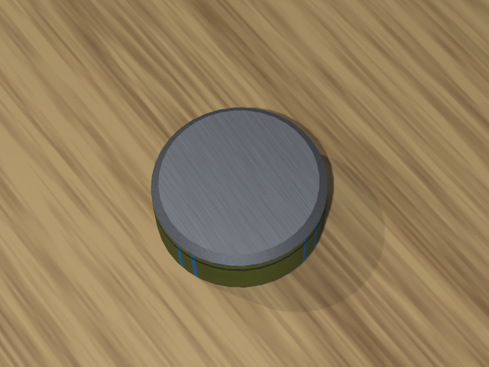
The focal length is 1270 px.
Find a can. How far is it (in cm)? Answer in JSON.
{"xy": [239, 196], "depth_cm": 60.1}
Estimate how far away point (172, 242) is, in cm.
60.1
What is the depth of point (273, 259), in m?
0.59
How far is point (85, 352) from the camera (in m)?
0.60
